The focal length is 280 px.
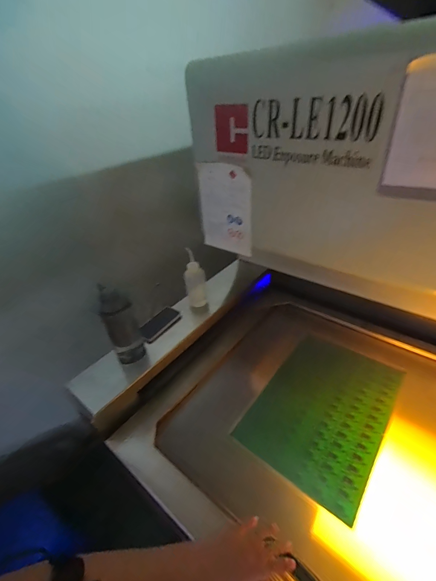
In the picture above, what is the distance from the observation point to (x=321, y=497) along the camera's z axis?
0.63 m

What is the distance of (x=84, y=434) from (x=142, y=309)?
652 millimetres

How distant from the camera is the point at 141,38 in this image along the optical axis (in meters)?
0.90

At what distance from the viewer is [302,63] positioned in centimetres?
58.6

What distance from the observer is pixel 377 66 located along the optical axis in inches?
20.54

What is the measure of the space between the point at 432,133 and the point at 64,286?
1019 mm

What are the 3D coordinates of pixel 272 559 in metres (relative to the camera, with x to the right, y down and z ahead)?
(0.090, 0.447, 0.465)

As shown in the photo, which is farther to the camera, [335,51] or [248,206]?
[248,206]

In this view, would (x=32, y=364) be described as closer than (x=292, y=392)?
No

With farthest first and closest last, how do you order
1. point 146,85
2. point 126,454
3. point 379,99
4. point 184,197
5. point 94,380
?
point 184,197 > point 146,85 > point 94,380 > point 126,454 > point 379,99

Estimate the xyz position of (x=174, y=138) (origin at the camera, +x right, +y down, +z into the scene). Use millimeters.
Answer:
(-181, -633, 1171)

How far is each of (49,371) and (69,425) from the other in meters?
0.41

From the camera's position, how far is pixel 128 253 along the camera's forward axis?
4.067 feet

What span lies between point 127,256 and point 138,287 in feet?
0.65

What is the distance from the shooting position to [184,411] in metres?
0.80

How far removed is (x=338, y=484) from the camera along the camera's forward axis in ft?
2.10

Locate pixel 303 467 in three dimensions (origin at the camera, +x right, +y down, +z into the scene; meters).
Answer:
(0.205, 0.425, 0.674)

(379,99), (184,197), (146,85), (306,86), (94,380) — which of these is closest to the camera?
(379,99)

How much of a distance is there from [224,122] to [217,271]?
57.1 centimetres

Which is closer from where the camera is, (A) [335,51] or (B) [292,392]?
(A) [335,51]

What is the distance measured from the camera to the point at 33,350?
37.95 inches

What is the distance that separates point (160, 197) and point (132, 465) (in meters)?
0.97

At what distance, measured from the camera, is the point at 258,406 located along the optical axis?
0.81 meters
